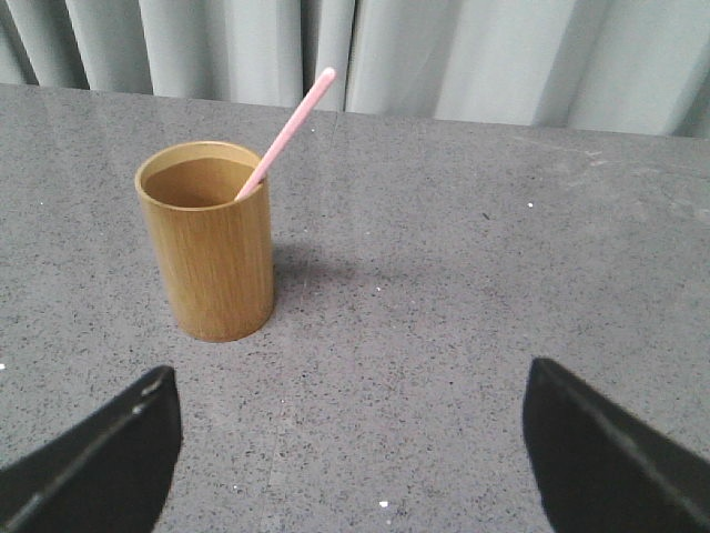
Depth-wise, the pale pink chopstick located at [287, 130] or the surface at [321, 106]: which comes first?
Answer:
The pale pink chopstick located at [287, 130]
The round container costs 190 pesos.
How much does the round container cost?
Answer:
190 pesos
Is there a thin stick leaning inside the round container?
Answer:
Yes, a thin stick is leaning inside the container.
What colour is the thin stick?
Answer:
Light pink
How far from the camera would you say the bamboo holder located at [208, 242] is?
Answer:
Approximately 34.4 centimeters
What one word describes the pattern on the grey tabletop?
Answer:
Speckled
